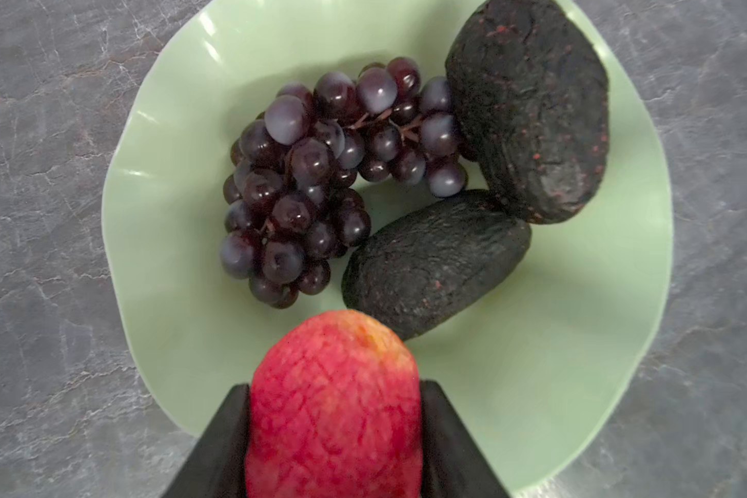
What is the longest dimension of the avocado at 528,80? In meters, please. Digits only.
0.079

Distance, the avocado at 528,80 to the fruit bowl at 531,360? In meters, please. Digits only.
0.102

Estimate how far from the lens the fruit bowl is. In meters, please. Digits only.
0.140

